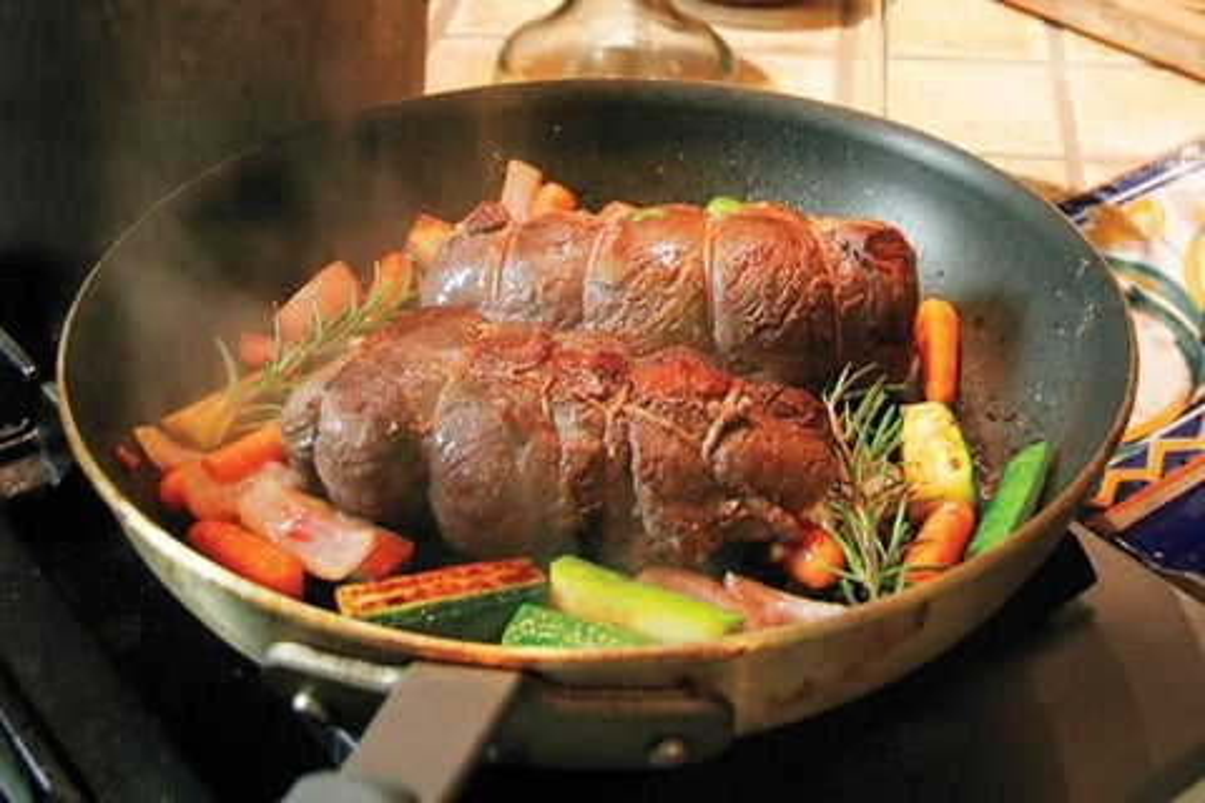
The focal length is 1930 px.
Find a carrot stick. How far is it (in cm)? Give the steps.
Location: (249, 555)
Edge pixels: (189, 528), (305, 585)
Size in pixels = √((305 − 189)² + (585 − 528)²) = 129 px
Real size ≈ 3.5 cm
Distance = focal length × real size / size in pixels = 1930 × 3.5 / 129 = 52.4 cm
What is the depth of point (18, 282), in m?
0.581
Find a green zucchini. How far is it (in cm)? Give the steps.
Location: (450, 598)
Edge pixels: (340, 608), (548, 590)
Size in pixels = √((548 − 340)² + (608 − 590)²) = 209 px
Real size ≈ 5.5 cm
Distance = focal length × real size / size in pixels = 1930 × 5.5 / 209 = 50.8 cm
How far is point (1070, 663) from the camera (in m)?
0.537
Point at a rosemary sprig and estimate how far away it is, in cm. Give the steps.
Location: (867, 488)
Edge pixels: (859, 372), (874, 598)
Size in pixels = √((874 − 859)² + (598 − 372)²) = 226 px
Real size ≈ 6.4 cm
Distance = focal length × real size / size in pixels = 1930 × 6.4 / 226 = 54.7 cm
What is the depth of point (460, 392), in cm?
52.1
